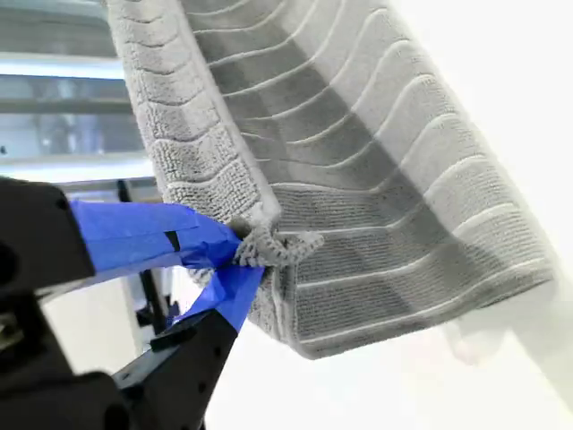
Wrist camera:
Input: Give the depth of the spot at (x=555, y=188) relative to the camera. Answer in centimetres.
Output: 16.2 cm
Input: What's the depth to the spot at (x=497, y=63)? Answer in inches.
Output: 6.9 in
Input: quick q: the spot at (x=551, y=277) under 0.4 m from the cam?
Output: Yes
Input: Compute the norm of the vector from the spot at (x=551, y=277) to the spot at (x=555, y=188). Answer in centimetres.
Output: 3.6 cm
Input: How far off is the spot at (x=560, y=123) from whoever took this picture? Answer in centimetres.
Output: 15.7 cm
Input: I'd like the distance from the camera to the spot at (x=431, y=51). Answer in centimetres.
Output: 20.1 cm
